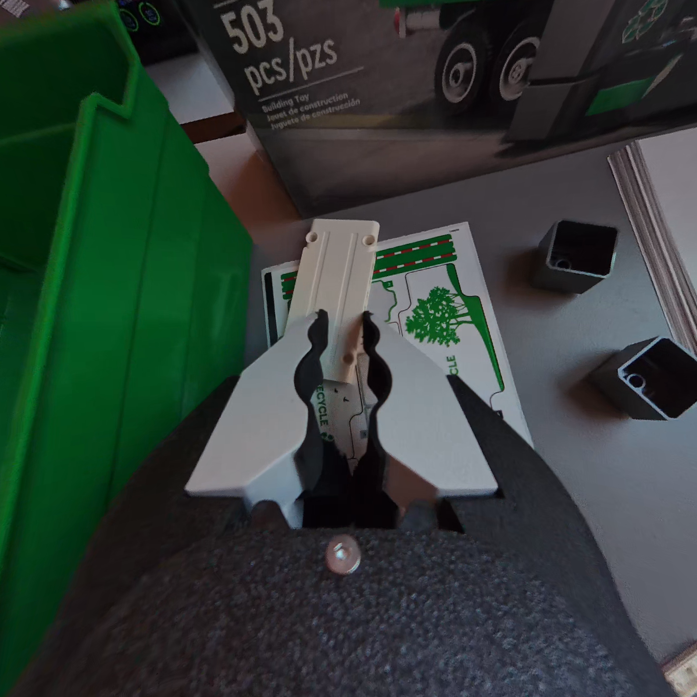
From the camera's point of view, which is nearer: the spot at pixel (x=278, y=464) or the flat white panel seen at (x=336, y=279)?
the spot at pixel (x=278, y=464)
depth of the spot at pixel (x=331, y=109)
About 11.7 cm.
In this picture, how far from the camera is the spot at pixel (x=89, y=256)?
The spot at pixel (x=89, y=256) sits about 7.8 cm away.
